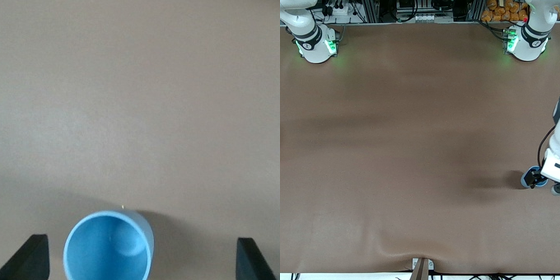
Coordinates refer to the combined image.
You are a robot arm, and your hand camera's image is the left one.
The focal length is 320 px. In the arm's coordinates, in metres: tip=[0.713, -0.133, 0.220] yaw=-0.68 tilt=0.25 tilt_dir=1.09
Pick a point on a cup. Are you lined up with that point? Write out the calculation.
Cup: at (107, 259)
Spot straight below the gripper: (165, 214)
Error right in the picture ~ -0.064 m
Error up in the picture ~ -0.047 m
Picture right, in the arm's axes = (cos(yaw), sin(yaw)) = (cos(-0.68), sin(-0.68)) = (0.778, -0.629)
Picture up, in the arm's axes = (-sin(yaw), cos(yaw)) = (0.629, 0.778)
Move = error right * picture right + error up * picture up = -0.064 * (0.778, -0.629) + (-0.047) * (0.629, 0.778) = (-0.079, 0.004) m
New position = tip + move = (0.713, -0.133) + (-0.079, 0.004) = (0.634, -0.129) m
Distance to move = sqrt((-0.079)**2 + 0.004**2) = 0.079 m
Lined up (within 0.02 m)? 0.079 >= 0.02, so no
